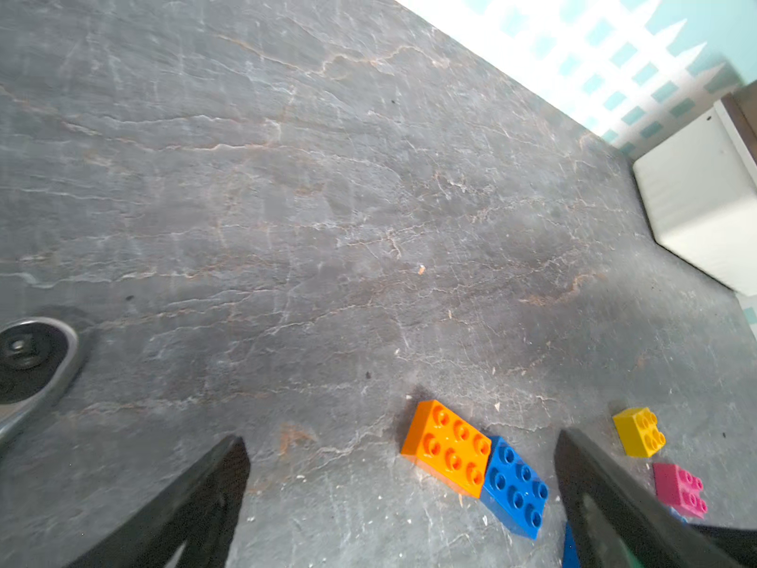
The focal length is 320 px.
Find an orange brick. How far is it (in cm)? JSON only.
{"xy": [448, 448], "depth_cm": 18.5}
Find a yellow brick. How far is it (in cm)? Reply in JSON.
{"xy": [644, 440], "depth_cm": 27.8}
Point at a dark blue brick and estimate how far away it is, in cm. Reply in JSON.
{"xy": [514, 492], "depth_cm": 19.3}
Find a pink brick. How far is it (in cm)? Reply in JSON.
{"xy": [678, 486], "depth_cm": 27.9}
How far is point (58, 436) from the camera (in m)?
0.13
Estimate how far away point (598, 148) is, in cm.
53.0
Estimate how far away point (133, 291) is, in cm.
15.6
